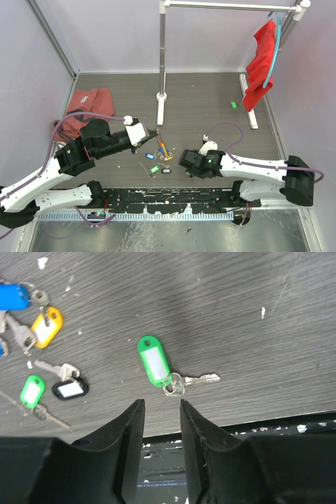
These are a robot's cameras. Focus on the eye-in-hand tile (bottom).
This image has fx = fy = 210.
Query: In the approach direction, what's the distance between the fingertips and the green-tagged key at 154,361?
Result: 4.7 centimetres
